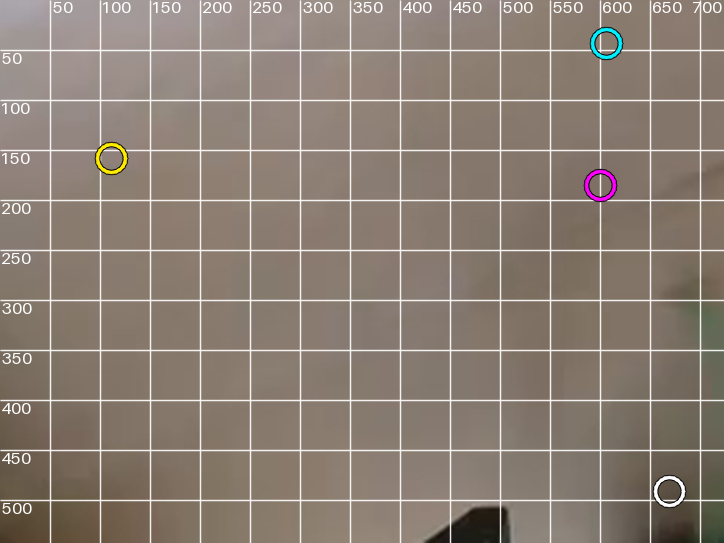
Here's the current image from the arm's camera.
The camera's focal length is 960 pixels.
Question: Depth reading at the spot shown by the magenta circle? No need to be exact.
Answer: approximately 10 centimetres

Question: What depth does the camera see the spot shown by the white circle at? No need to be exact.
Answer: approximately 11 centimetres

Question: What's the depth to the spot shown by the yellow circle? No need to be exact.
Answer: approximately 11 centimetres

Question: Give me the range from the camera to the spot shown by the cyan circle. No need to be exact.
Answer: approximately 9 centimetres

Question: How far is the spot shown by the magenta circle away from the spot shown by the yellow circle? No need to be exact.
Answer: approximately 5 centimetres

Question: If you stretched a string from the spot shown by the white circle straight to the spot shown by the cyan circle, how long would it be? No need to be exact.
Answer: approximately 5 centimetres

